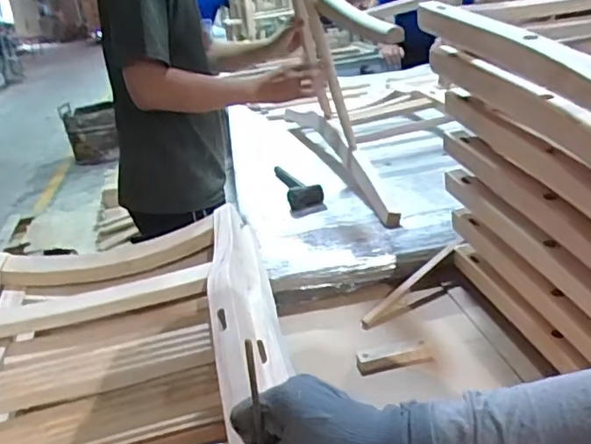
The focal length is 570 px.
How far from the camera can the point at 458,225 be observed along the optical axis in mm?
1056

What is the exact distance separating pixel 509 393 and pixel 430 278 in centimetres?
70.7

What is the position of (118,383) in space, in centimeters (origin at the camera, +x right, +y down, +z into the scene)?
(-18.9, 17.2, 61.0)

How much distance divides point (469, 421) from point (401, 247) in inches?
29.52

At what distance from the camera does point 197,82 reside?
1217mm

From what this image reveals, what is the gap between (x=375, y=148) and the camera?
5.203 feet

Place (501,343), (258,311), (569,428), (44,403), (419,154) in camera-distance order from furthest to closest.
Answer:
(419,154) → (501,343) → (258,311) → (44,403) → (569,428)

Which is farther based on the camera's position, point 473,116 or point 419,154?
point 419,154

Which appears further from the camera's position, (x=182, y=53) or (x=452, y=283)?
(x=182, y=53)

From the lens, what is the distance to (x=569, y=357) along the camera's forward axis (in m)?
0.730

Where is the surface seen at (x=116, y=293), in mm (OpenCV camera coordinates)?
(-253, 101, 806)

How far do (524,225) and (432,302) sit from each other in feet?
0.981

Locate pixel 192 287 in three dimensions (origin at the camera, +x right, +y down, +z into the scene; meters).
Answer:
(-0.140, 0.089, 0.776)

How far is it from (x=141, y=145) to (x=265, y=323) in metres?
0.796

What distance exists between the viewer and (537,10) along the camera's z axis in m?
0.868

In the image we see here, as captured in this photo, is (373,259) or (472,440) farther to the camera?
(373,259)

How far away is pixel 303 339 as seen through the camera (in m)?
0.947

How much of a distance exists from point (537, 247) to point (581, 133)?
0.199 m

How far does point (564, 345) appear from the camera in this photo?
739 mm

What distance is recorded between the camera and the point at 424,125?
63.95 inches

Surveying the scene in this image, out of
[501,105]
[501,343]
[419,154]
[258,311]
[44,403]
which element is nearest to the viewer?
[44,403]

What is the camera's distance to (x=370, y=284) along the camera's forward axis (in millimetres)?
1102

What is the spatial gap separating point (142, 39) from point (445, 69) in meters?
0.631
